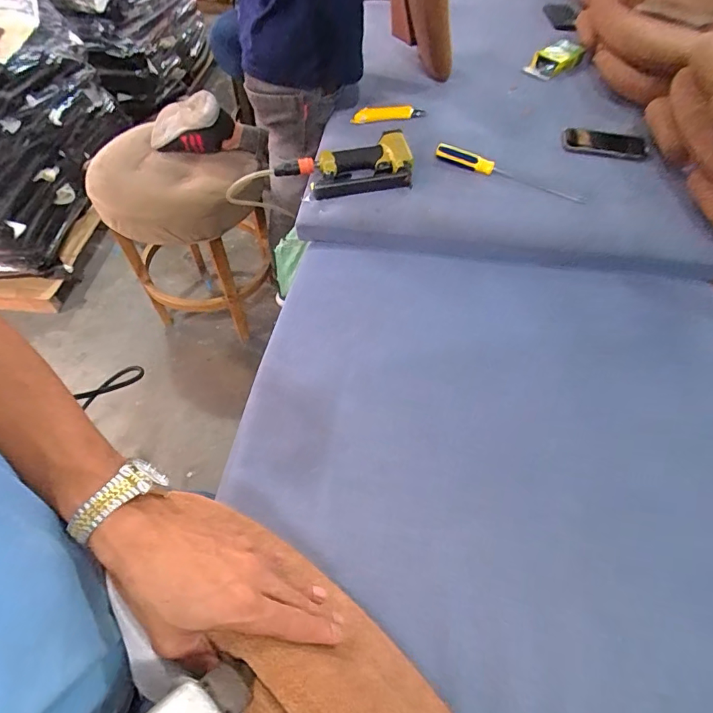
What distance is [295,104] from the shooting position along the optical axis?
89.4 cm

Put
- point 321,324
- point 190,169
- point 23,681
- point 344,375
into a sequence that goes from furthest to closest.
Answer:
point 190,169
point 321,324
point 344,375
point 23,681

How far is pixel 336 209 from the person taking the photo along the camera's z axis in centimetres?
79.3

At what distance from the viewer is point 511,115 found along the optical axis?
0.928m

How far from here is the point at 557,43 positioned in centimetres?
103.3

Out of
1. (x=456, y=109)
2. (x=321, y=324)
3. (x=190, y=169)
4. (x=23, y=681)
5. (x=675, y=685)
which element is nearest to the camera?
(x=23, y=681)

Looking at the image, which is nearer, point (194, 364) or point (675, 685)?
point (675, 685)

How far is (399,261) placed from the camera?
0.752 metres

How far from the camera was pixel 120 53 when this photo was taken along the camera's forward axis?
199.8 centimetres

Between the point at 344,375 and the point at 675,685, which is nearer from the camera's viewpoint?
the point at 675,685

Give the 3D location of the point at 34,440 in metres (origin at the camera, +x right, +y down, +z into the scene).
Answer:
(-0.203, 0.053, 0.276)

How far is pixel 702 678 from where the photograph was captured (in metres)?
0.418

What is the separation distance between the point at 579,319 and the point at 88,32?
247.3cm

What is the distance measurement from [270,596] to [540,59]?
120.2 cm

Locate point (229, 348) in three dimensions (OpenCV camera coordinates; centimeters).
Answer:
(-45.6, -2.7, 156.5)

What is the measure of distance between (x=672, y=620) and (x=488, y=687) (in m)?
0.203

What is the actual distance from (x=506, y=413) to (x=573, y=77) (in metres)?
0.861

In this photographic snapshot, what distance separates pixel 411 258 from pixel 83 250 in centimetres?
165.0

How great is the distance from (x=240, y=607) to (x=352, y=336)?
1.493 ft

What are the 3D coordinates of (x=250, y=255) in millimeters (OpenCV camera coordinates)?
(-468, -445, 1928)

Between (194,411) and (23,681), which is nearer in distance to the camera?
(23,681)

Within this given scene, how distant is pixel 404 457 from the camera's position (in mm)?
548

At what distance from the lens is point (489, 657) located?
1.438 ft
